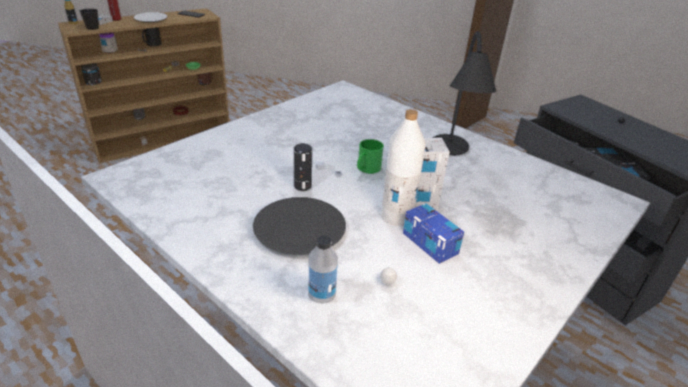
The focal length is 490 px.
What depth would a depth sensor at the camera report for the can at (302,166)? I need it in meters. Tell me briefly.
Close to 1.36 meters.
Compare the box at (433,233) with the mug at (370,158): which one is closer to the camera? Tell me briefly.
It looks like the box is nearer.
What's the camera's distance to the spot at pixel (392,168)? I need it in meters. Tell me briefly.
Roughly 1.22 meters.
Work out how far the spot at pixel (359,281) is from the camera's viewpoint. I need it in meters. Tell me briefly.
Somewhere near 1.13 meters.
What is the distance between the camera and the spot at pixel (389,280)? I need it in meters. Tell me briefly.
Estimated at 1.10 meters.
